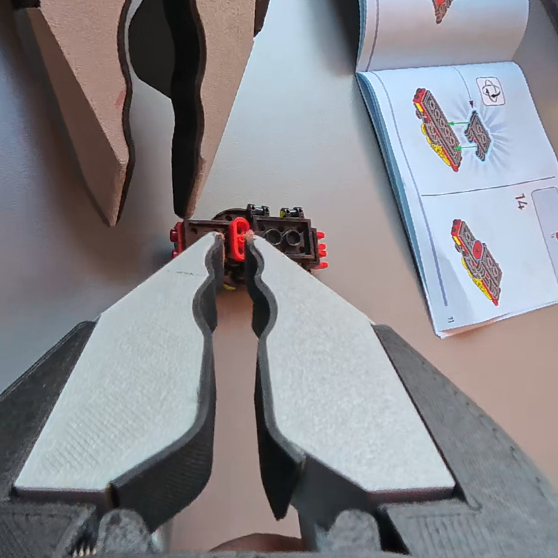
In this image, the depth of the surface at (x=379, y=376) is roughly 85 millimeters.
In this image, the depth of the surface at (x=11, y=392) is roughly 74 millimeters.
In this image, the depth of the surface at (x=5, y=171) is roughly 159 millimeters.
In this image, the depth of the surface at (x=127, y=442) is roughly 68 millimeters.
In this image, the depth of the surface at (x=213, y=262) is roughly 118 millimeters.
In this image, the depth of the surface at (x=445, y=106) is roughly 236 millimeters.
